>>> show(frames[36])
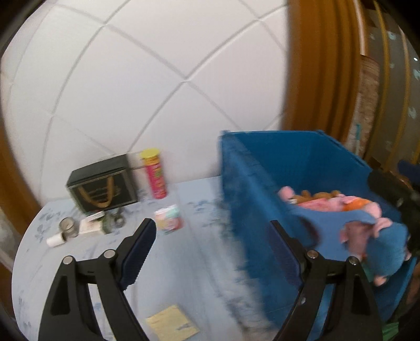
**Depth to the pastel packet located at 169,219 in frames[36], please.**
47.5 cm.

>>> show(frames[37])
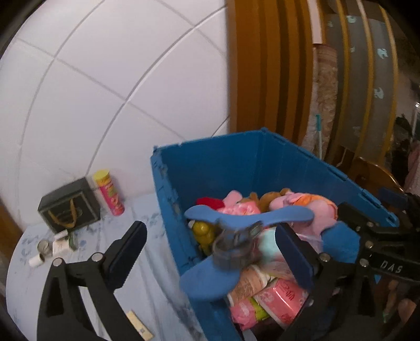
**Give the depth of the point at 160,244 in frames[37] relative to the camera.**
50.9 cm.

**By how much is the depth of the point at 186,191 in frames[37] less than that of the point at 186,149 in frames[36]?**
12.0 cm.

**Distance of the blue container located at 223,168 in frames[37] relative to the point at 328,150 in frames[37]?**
106.4 cm.

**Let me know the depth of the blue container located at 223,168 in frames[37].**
58.1 cm.

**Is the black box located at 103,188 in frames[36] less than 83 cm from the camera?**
Yes.

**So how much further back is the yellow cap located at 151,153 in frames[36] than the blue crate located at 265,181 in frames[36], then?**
28.4 cm.

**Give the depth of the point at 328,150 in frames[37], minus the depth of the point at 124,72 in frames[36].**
62.4 cm.

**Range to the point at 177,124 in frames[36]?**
60.7 cm.

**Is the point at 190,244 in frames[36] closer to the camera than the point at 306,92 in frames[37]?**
Yes.

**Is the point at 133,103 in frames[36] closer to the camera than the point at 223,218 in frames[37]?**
No.

